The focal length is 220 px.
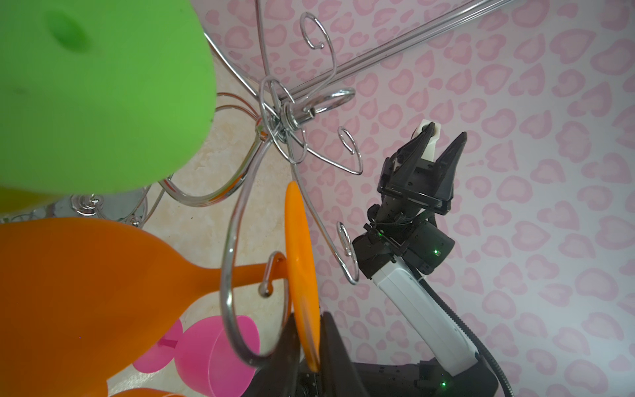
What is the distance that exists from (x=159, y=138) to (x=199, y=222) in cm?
41.5

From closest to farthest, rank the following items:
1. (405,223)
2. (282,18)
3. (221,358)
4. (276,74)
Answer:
1. (221,358)
2. (405,223)
3. (282,18)
4. (276,74)

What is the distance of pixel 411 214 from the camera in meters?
0.350

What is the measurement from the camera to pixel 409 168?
0.293 metres

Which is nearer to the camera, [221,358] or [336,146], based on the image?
[221,358]

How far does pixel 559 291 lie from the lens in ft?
1.802

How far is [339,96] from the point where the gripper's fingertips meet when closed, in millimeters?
113

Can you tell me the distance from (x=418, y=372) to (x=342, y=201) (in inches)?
19.37

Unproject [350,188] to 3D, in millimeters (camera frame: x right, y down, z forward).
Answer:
(144, -34, 777)

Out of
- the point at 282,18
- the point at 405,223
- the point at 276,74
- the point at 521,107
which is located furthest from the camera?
the point at 276,74

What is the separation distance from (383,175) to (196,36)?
0.982 feet

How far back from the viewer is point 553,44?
1.778 ft

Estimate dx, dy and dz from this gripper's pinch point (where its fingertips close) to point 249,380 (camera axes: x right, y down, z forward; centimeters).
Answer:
(-7.5, 16.5, 18.7)

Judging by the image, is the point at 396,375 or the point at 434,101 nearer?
the point at 396,375

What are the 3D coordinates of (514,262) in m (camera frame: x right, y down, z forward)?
(0.545, 0.159, 0.586)

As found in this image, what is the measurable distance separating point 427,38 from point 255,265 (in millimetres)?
807

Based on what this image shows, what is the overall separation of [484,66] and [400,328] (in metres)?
0.751

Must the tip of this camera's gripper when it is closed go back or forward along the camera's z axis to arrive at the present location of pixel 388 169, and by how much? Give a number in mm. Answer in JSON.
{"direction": "forward", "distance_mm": 244}

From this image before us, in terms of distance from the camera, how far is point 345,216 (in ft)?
2.577

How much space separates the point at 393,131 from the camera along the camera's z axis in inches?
27.98

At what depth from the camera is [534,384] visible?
56.5 cm

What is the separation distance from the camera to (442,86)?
64.7 centimetres

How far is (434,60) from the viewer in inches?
25.67

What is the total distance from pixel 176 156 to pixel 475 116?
2.526 ft

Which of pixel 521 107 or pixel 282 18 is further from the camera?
pixel 521 107

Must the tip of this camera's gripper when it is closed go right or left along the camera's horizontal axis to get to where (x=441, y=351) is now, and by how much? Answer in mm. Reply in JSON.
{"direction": "right", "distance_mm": 207}

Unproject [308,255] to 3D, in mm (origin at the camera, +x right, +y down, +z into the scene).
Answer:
(0, 23, 95)
